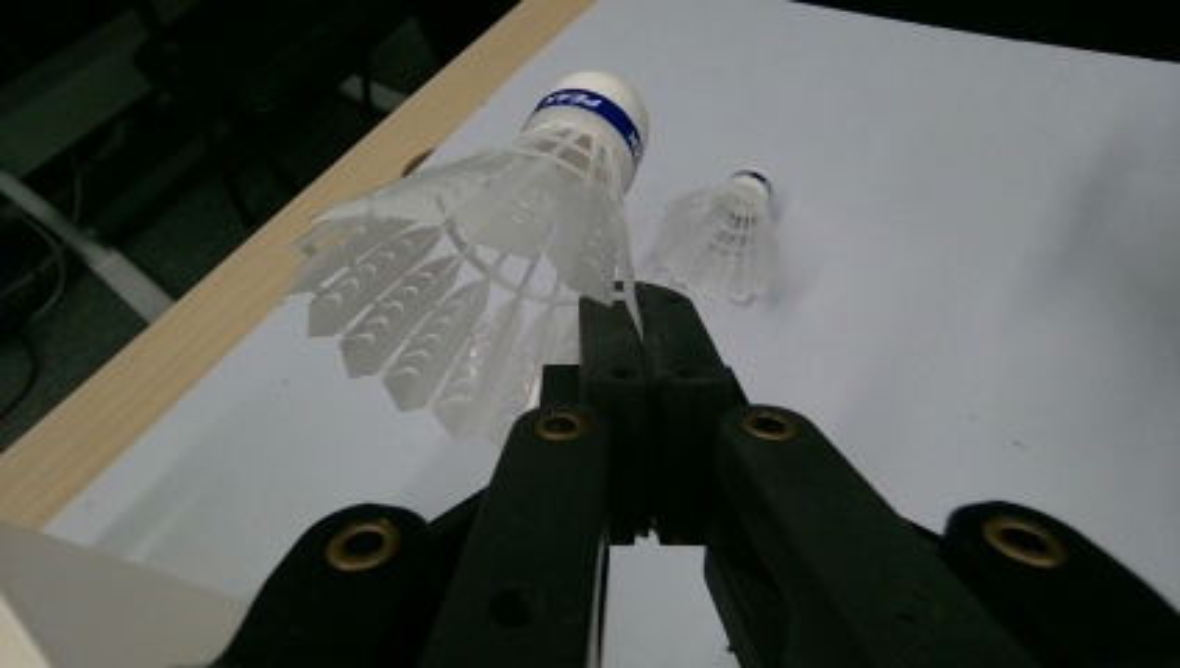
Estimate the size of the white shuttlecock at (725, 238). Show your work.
Real size ≈ 6.5 cm
Edge pixels: (656, 248), (772, 232)
Apparent size = √((772 - 656)² + (248 - 232)²) = 117 px
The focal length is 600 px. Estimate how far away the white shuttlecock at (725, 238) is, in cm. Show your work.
Depth = focal length · real size / apparent size = 600 · 6.5 / 117 = 33.3 cm
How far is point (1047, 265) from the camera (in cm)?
29.7
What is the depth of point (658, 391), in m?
0.084
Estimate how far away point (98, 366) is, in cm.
126.4
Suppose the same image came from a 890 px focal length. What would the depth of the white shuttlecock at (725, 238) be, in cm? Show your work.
Depth = focal length · real size / apparent size = 890 · 6.5 / 117 = 49.4 cm
